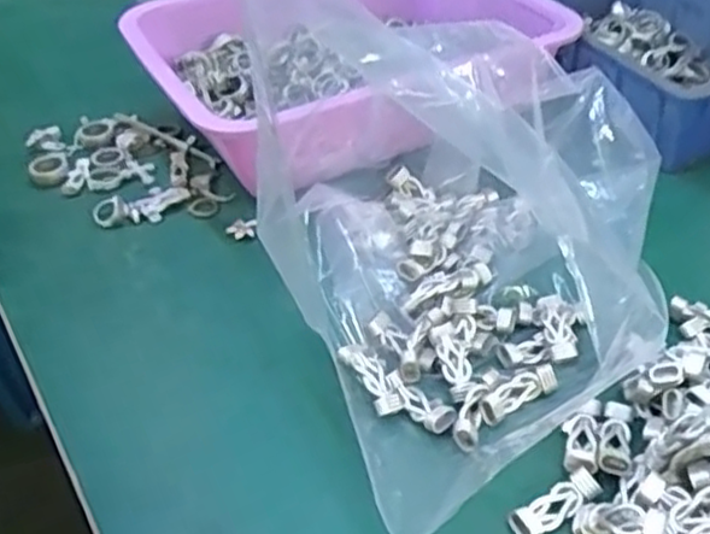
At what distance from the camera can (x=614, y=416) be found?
39.3 centimetres

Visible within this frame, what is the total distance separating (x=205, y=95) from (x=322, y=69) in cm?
9.1

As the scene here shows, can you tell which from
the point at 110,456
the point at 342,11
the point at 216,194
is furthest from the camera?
the point at 342,11

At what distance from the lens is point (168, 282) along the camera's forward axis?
50.7 cm

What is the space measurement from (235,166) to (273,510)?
21.7 cm

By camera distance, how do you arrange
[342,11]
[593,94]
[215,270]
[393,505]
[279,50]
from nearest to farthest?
1. [393,505]
2. [593,94]
3. [215,270]
4. [279,50]
5. [342,11]

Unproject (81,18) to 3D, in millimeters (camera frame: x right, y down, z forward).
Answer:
(-263, -240, 790)

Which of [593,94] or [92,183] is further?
[92,183]

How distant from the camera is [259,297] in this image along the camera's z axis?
48.4 centimetres

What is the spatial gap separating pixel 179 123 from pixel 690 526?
0.460m

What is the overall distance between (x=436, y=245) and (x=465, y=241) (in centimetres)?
2.6

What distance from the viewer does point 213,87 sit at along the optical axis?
59.4 cm

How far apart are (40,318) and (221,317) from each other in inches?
4.07

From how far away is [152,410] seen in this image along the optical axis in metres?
0.422

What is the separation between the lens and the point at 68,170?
58.4 cm

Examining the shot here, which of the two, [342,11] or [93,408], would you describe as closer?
[93,408]

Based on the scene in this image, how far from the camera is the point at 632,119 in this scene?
18.39 inches

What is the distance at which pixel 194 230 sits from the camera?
1.767 ft

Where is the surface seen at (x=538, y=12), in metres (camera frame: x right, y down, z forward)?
(0.143, -0.199, 0.605)

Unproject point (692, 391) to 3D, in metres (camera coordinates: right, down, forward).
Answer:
(0.165, 0.061, 0.381)

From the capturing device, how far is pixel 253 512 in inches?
14.90

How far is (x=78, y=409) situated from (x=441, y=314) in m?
0.194

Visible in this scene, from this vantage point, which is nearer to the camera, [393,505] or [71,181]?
[393,505]
